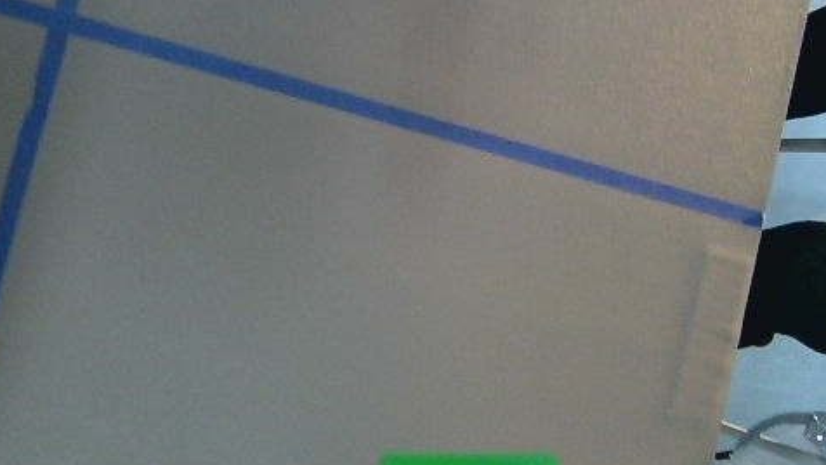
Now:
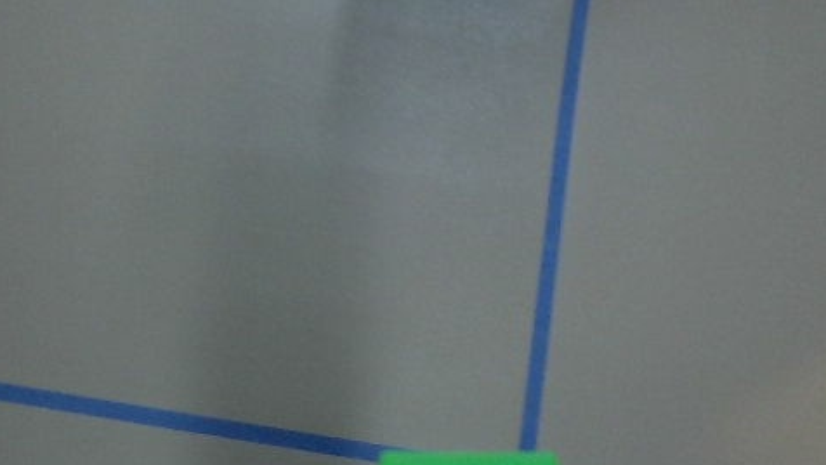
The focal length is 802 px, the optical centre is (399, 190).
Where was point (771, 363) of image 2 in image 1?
out of view
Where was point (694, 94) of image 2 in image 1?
out of view
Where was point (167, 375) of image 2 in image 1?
out of view
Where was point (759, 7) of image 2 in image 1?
out of view
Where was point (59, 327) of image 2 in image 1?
out of view
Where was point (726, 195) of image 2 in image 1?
out of view
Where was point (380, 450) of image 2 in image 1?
out of view
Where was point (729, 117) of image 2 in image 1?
out of view
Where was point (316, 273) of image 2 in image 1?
out of view
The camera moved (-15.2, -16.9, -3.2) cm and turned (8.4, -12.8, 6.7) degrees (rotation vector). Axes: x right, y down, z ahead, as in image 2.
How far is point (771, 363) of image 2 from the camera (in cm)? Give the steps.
In image 1: out of view, so can't triangulate
Depth by eye ≈ 46.5 cm
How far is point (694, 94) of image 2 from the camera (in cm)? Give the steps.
In image 1: out of view, so can't triangulate
Depth by eye ≈ 49.2 cm
